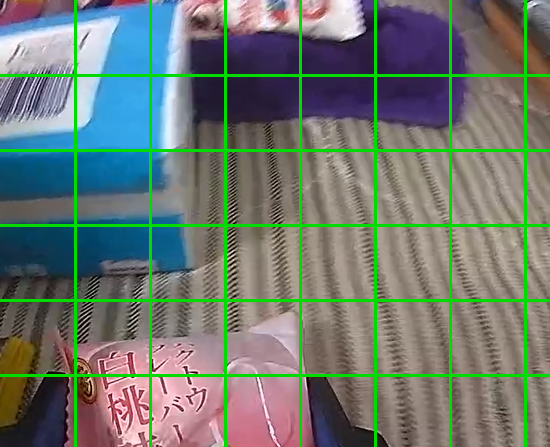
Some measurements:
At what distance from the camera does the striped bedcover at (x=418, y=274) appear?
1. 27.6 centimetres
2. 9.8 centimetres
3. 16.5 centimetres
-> 3
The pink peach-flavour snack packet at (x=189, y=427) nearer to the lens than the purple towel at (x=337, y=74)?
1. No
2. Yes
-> 2
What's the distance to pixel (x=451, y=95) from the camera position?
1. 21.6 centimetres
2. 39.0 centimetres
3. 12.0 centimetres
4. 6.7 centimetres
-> 1
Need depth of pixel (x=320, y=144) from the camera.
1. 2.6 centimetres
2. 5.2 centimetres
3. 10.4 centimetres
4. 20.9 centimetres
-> 4
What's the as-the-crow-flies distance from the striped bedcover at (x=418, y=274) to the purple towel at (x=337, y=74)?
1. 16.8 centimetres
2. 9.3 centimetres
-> 2
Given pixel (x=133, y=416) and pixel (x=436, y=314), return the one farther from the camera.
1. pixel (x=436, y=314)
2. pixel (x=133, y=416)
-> 1
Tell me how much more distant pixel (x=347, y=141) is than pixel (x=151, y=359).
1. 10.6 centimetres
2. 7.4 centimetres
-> 1
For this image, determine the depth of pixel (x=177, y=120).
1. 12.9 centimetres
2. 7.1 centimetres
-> 1
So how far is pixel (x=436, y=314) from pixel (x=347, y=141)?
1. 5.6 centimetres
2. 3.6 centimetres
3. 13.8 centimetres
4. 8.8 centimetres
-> 4
